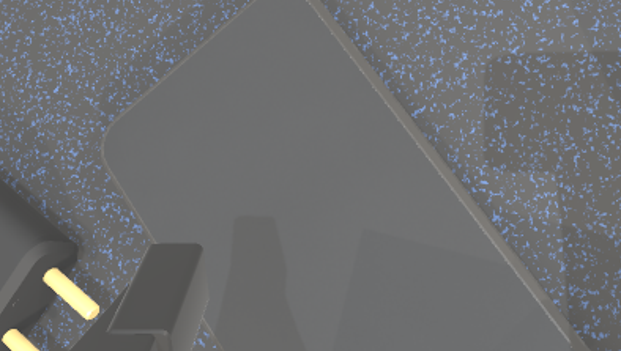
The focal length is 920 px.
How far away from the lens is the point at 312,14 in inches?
8.98

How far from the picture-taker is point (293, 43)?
22.9cm

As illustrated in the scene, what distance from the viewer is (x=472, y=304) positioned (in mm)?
205

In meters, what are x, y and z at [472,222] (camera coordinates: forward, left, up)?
(0.207, -0.037, -0.011)

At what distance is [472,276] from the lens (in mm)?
206

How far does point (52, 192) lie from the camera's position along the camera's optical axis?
0.852 feet

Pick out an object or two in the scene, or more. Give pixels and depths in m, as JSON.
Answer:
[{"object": "phone", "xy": [368, 285], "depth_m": 0.215}]

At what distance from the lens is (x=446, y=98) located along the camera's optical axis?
22.1 centimetres

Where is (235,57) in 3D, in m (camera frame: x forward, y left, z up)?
(0.235, 0.019, 0.030)

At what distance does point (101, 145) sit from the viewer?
247 millimetres

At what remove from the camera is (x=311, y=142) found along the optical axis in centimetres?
22.4
